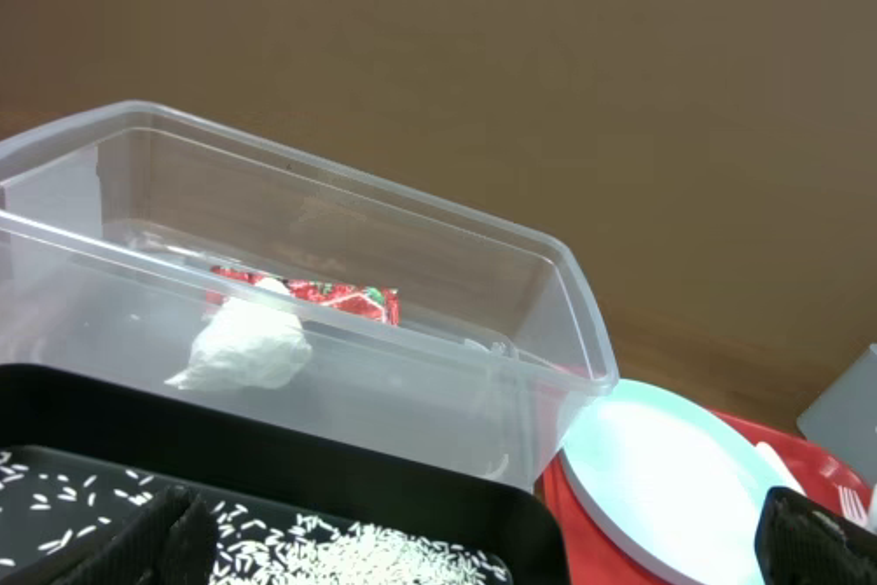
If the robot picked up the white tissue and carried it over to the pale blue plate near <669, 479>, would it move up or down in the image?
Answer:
down
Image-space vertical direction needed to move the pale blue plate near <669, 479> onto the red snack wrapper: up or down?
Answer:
up
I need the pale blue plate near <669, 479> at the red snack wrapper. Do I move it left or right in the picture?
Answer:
left
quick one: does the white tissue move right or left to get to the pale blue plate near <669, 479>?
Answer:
right
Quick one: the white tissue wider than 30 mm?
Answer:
yes
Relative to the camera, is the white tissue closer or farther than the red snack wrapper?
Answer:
closer
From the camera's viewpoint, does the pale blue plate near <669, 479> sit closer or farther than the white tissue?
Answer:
farther
